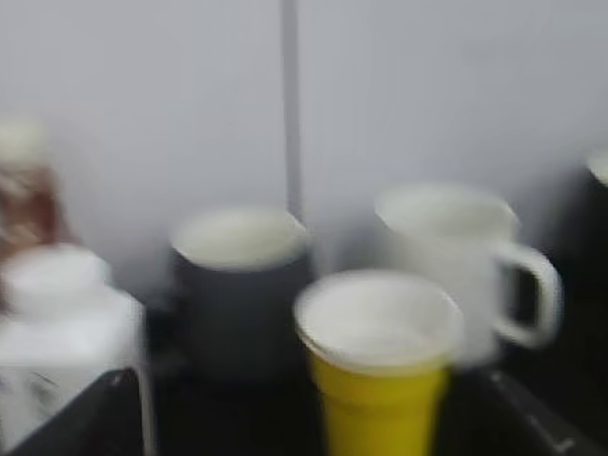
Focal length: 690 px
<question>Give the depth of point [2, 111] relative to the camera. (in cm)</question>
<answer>46.3 centimeters</answer>
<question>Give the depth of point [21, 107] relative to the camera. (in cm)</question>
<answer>46.4 centimeters</answer>
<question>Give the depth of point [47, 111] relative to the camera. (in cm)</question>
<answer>46.9 centimeters</answer>
